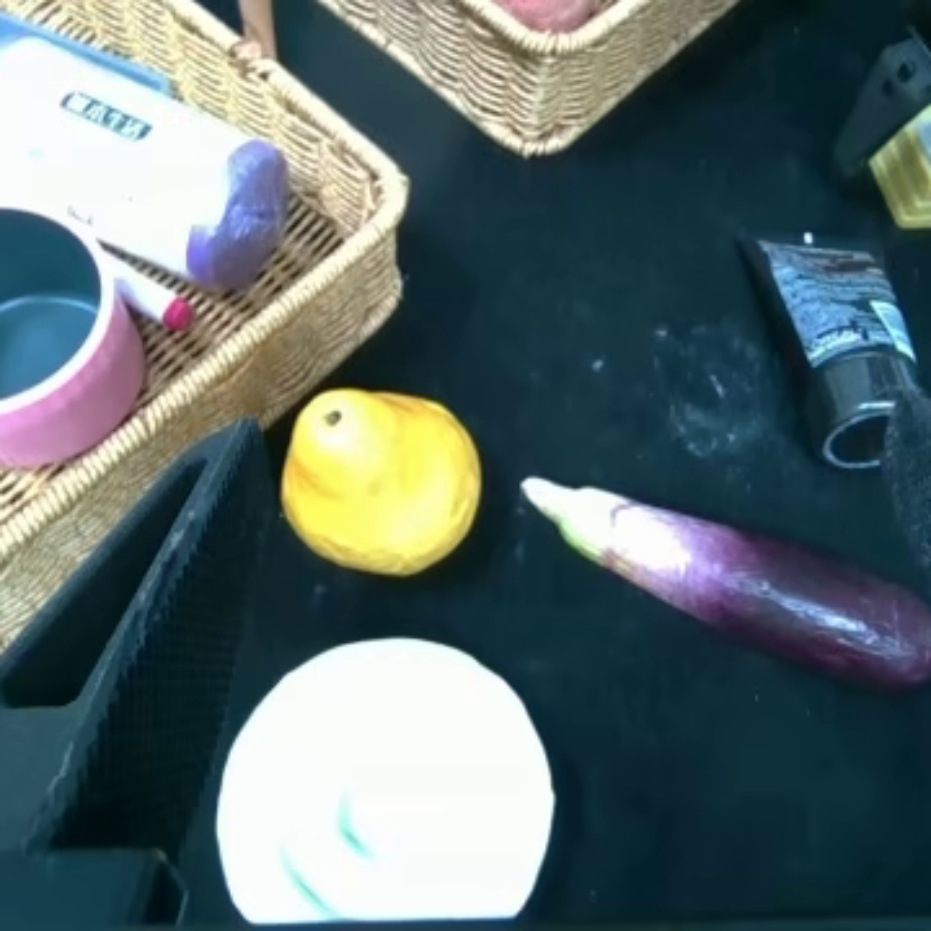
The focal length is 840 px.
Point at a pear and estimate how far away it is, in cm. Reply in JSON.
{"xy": [378, 479], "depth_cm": 27.4}
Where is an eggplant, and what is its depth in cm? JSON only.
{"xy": [769, 583], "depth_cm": 31.2}
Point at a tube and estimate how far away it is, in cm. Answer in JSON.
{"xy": [836, 337], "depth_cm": 35.7}
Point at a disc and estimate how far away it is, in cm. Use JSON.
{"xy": [384, 792], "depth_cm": 28.0}
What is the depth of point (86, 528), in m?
0.283
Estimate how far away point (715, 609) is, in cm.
31.6
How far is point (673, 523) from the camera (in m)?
0.324
